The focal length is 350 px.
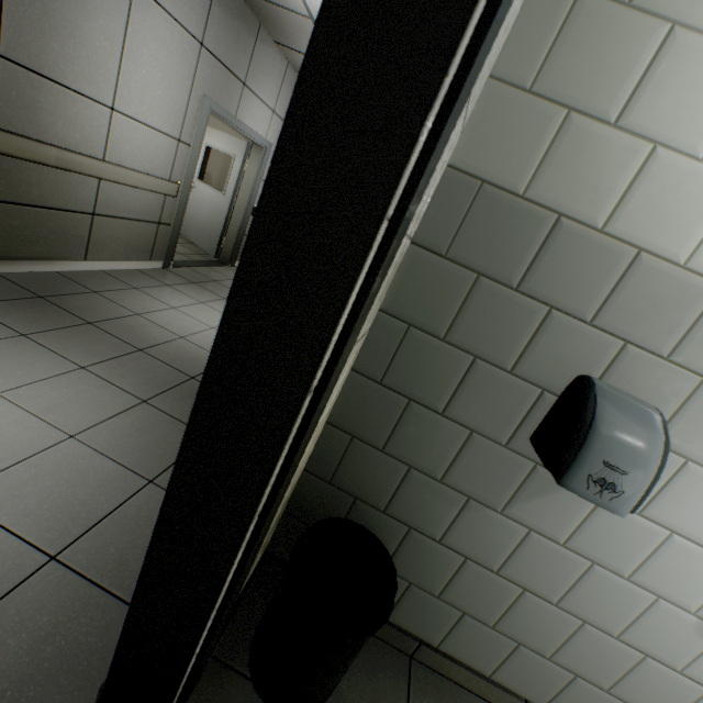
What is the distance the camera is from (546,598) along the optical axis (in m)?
1.38

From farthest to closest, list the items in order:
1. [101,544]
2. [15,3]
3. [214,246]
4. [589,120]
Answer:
[214,246], [15,3], [101,544], [589,120]

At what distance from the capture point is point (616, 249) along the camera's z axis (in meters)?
1.05

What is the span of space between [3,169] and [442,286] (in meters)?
3.60

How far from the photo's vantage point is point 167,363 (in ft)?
9.38

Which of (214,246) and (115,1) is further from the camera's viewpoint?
(214,246)

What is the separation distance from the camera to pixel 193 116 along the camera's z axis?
13.7ft

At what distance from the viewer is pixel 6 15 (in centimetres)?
237

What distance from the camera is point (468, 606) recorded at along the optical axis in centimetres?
147

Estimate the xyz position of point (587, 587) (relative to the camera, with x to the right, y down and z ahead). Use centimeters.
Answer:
(90, 90, 134)

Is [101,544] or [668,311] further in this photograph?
[101,544]

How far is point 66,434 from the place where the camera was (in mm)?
1874

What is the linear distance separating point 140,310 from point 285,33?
390 cm

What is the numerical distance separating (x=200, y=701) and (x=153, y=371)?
207 centimetres

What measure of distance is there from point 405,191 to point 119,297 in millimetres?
3854

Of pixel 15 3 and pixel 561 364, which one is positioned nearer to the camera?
pixel 561 364

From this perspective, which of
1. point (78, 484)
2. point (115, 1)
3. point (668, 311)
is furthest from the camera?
point (115, 1)

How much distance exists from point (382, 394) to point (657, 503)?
1.00 meters

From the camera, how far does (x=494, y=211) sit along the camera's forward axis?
110cm

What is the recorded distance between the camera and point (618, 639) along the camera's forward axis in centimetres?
136

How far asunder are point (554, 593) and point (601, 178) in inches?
58.7

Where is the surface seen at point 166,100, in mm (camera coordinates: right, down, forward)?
(-1978, -2682, 3756)

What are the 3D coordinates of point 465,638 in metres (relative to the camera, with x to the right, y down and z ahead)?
(0.49, 1.24, 1.52)
